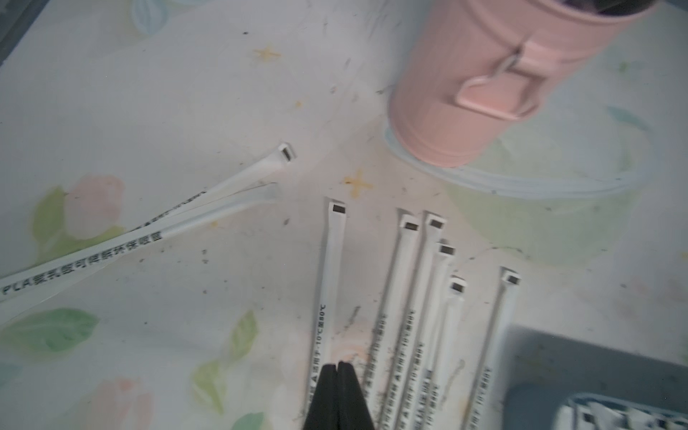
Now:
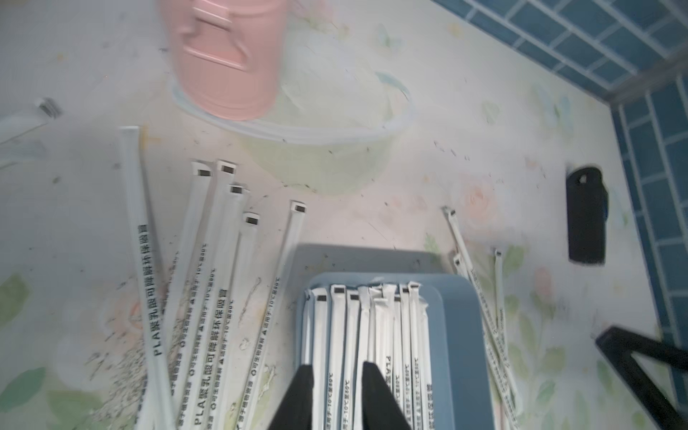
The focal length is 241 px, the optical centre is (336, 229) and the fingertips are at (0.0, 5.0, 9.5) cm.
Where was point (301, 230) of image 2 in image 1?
[514, 308]
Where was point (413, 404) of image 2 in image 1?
out of view
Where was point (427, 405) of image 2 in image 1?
out of view
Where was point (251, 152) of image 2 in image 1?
[458, 203]
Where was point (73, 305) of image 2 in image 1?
[290, 352]
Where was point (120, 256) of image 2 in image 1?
[330, 308]
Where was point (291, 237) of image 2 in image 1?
[504, 316]
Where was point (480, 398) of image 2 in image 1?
out of view
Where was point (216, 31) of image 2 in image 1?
[514, 79]
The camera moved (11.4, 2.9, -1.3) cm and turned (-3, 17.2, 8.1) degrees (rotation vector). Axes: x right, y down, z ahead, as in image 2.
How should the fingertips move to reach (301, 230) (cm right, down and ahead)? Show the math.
In image 1: (514, 308)
Lens distortion: small
Corrected for the turn = (514, 308) rotated by (3, -17.2, -8.1) degrees = (426, 266)
Shift in x = 426 - 301 = 125 px
Pixels from centre = 426 - 336 = 90 px
Depth = (focal length · move right - pixels from centre · move ahead) / shift = (241 · 11.4 - 90 · (-1.3)) / 125 = (2747.4 - (-117)) / 125 = 2864.4 / 125 = 22.9 cm
Right of the camera = (x - centre x) · depth / focal length = (301 - 336) · 22.9 / 241 = -3.3 cm
Down from the camera = (y - centre y) · depth / focal length = (230 - 229) · 22.9 / 241 = 0.1 cm
From the fingertips = (right, down, depth) - fingertips = (-3.3, 0.1, 22.9) - (0.0, 5.0, 9.5) = (-3.3, -4.9, 13.4) cm
Is that point where the fingertips would close? no
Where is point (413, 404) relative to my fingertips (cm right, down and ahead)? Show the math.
In image 1: out of view, so can't triangulate
Depth by eye ≈ 23.5 cm
Right of the camera ≈ 7.6 cm
Down from the camera ≈ 15.9 cm
From the fingertips = (right, down, depth) - fingertips = (7.6, 15.9, 23.5) - (0.0, 5.0, 9.5) = (7.6, 10.9, 14.0) cm
Is that point where the fingertips would close? no
